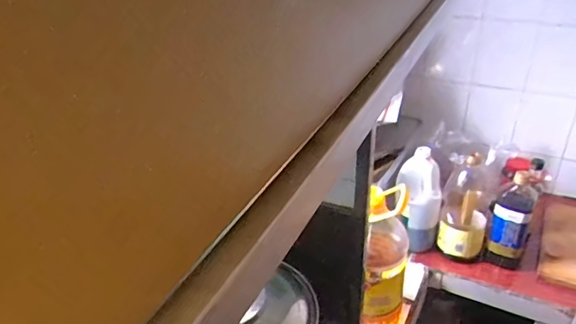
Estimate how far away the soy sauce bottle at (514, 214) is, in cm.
108.7
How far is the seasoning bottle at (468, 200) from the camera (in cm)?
111.3
